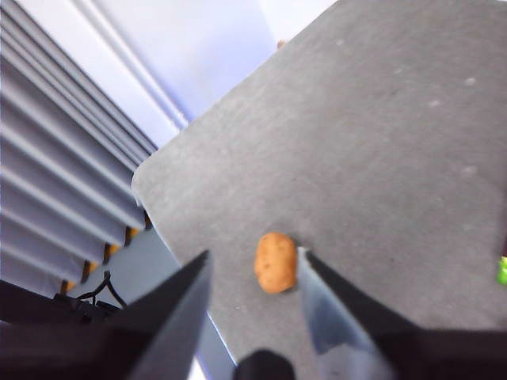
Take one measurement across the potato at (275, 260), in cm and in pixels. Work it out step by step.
Physical size ≈ 8.8 cm
Edges: (273, 293), (277, 232)
Size in pixels = √((277 − 273)² + (293 − 232)²) = 61 px
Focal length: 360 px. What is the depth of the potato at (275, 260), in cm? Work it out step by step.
Distance = focal length × physical size / size in pixels = 360 × 8.8 / 61 = 51.9 cm
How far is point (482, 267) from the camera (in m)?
0.441
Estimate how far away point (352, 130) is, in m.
0.649
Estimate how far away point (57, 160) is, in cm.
154.2
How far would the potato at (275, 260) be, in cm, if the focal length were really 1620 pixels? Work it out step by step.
Distance = focal length × physical size / size in pixels = 1620 × 8.8 / 61 = 233.7 cm
